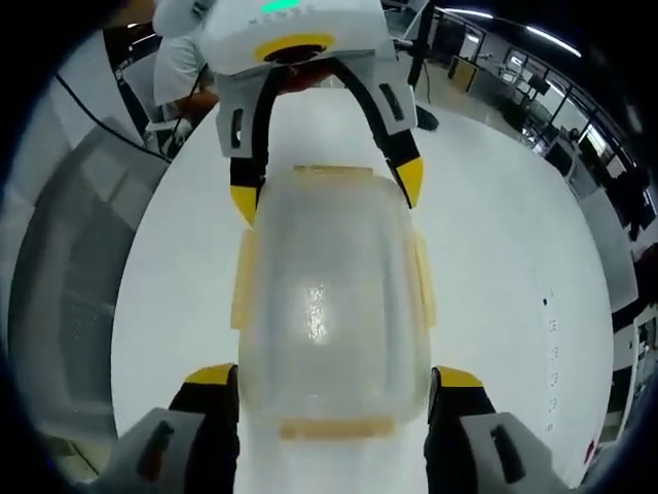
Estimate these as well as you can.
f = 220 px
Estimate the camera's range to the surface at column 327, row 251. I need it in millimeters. 151 millimeters
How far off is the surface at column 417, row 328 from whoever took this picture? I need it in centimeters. 13.8 centimeters
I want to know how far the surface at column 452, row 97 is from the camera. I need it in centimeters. 211.3 centimeters
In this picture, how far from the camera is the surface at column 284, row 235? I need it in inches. 5.9 inches
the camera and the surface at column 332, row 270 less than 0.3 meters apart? Yes
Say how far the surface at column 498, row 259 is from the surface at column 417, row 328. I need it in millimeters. 186 millimeters
